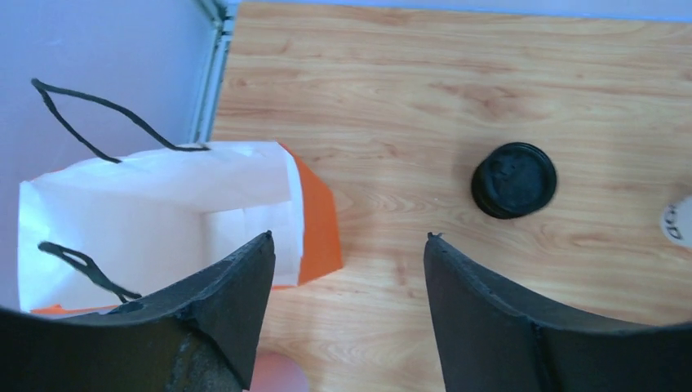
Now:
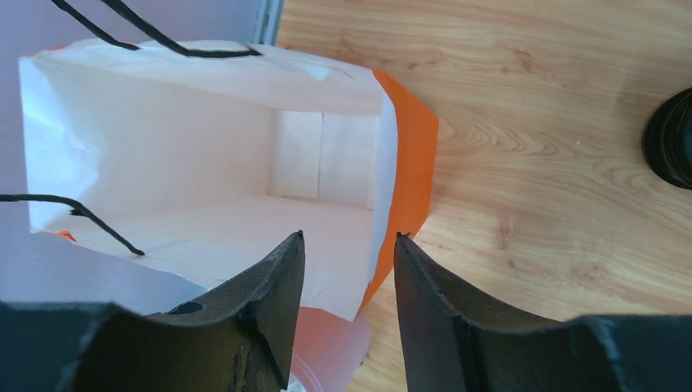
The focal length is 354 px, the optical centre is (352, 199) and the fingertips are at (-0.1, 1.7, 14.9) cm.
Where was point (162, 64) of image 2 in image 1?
[131, 174]
